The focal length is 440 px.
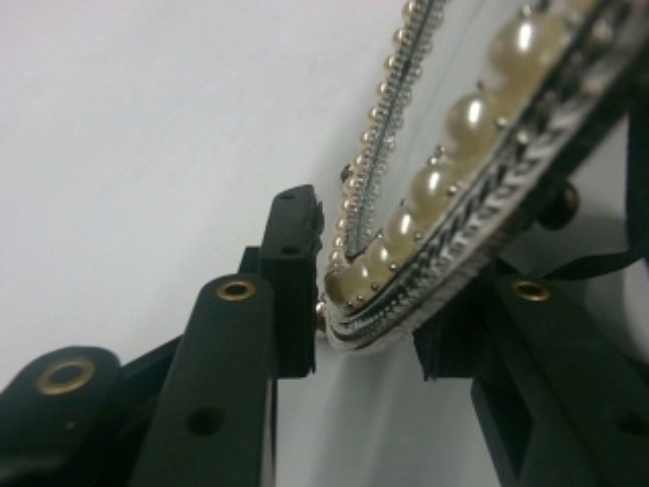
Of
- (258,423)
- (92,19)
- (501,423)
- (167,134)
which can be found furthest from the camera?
(92,19)

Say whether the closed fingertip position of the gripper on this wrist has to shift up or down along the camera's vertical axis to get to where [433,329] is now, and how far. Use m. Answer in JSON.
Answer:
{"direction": "down", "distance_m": 0.021}

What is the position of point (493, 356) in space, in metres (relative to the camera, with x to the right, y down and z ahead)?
(0.030, 0.020, 0.078)

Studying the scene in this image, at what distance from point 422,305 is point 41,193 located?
171 mm

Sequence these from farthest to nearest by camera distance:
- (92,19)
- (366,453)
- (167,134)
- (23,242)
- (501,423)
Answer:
(92,19) > (167,134) > (23,242) > (366,453) > (501,423)

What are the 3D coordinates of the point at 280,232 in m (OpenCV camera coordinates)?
(-0.009, -0.002, 0.092)

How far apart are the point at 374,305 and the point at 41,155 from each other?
181 mm

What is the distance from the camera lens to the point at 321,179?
17.8 cm

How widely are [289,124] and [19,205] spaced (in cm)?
11.6

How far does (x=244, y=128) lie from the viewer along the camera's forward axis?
20.1 cm

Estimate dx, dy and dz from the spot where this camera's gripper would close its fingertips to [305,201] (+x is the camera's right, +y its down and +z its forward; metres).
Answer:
(-0.010, -0.005, -0.002)

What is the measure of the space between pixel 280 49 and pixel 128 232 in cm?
14.0

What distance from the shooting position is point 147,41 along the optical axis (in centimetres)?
25.8

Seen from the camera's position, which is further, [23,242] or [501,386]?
[23,242]

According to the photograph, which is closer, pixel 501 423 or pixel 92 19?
pixel 501 423

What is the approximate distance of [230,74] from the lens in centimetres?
23.2

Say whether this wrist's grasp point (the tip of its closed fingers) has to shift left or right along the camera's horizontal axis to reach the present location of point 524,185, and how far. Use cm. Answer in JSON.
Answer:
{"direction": "right", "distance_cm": 2.0}

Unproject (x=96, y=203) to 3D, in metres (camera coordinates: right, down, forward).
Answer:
(-0.091, -0.016, 0.175)

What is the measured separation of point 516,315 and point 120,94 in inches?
8.75

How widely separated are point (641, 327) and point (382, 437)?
0.283 feet

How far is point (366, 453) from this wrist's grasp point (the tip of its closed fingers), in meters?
0.060

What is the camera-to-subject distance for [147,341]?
0.446ft

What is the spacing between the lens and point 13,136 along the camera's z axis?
0.205 m

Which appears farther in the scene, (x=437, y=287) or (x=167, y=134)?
(x=167, y=134)

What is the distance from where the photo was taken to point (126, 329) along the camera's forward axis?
13.9cm

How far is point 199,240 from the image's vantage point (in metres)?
0.161

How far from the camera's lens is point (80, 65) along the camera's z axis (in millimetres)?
244
